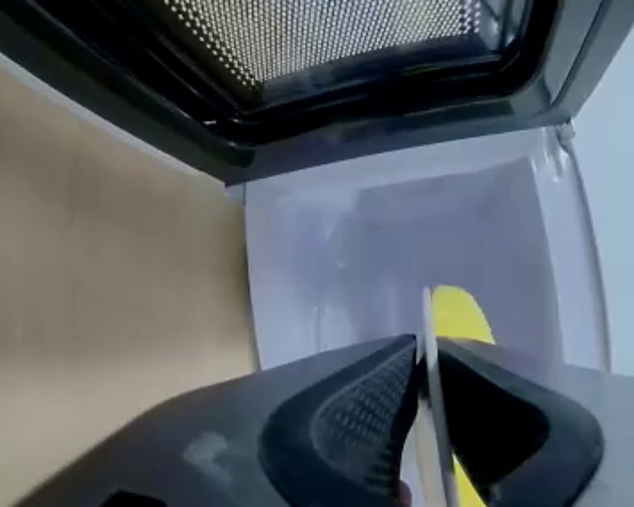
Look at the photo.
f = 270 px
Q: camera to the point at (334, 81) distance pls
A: Approximately 10.4 centimetres.
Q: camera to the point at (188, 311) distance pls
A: Approximately 16.9 centimetres.
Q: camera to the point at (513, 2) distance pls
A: Approximately 5.0 centimetres.
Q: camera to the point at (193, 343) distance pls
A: Approximately 16.9 centimetres.
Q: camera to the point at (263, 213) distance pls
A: Approximately 18.5 centimetres.
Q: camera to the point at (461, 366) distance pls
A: Approximately 7.6 centimetres.
